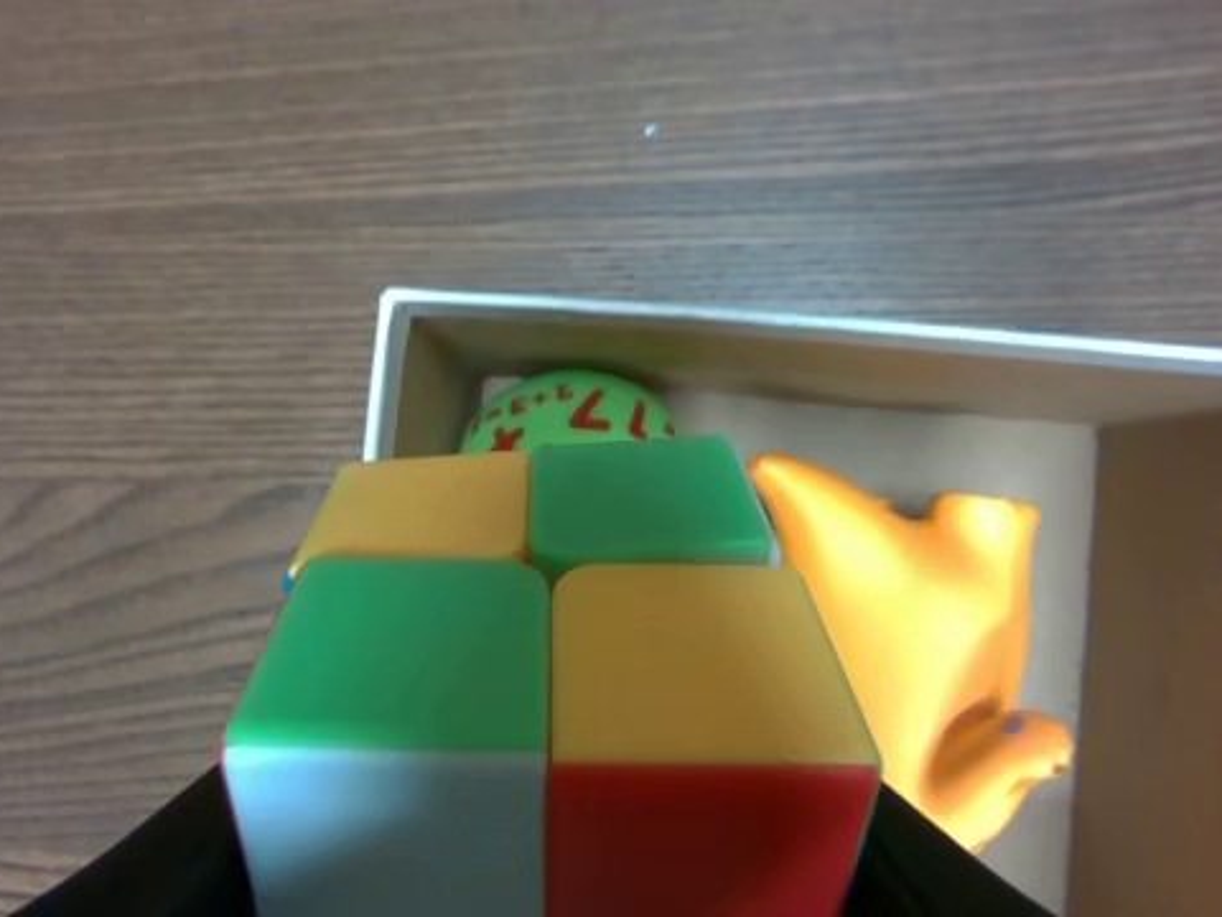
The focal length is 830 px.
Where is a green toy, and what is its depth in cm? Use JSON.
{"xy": [571, 406], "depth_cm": 19.5}
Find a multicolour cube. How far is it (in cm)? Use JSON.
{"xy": [548, 734], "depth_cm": 6.5}
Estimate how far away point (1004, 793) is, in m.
0.166
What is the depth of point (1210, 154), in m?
0.240
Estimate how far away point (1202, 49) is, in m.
0.241
